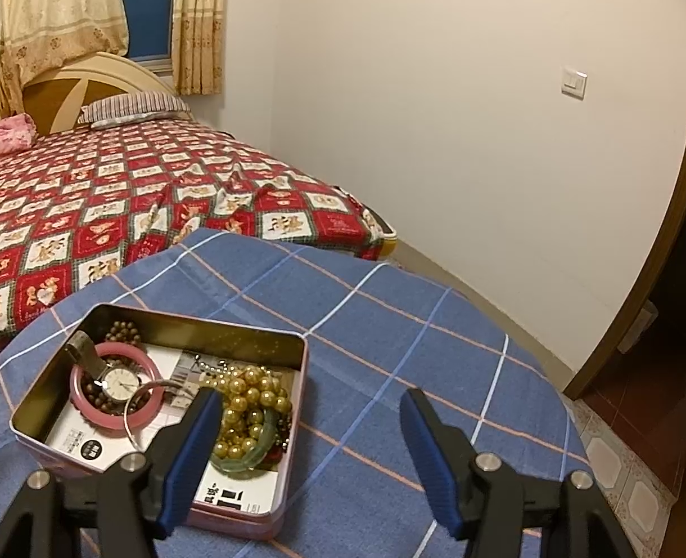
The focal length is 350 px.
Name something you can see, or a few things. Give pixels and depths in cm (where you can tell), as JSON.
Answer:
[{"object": "fine chain", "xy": [204, 366]}, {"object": "tin", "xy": [261, 518], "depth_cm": 14.3}, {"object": "watch", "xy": [120, 380], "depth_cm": 22.0}, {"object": "green bangle", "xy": [242, 463]}, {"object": "thin metal ring", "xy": [132, 418]}, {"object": "pink bangle", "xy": [80, 399]}]

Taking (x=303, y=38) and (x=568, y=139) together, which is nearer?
(x=568, y=139)

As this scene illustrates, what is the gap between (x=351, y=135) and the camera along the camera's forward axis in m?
1.785

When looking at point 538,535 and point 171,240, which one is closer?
point 538,535

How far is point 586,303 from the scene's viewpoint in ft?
3.366

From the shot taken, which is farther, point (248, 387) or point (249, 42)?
point (249, 42)

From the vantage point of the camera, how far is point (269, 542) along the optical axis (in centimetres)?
16.4

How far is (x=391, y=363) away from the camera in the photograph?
31.9cm

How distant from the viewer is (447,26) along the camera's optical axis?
3.684ft

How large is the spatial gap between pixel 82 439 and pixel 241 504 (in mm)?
137

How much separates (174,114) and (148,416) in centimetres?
190.8

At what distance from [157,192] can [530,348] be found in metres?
1.386

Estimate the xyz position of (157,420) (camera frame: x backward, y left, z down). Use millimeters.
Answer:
(-221, 141, 108)

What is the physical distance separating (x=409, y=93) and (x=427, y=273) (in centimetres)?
86.0

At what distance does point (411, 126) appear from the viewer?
145.8cm

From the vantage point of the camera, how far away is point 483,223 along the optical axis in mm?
1320

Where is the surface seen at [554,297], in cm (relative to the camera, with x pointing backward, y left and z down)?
(-113.0, -80.8, 5.3)

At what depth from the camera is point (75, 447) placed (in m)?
0.178
